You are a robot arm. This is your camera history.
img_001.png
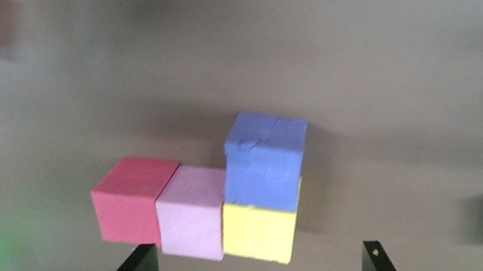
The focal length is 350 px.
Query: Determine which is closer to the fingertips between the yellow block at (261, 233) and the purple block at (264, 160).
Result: The purple block is nearer.
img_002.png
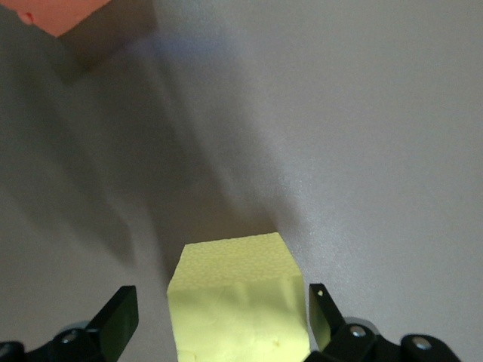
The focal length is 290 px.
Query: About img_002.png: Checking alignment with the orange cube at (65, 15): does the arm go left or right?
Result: Should be left.
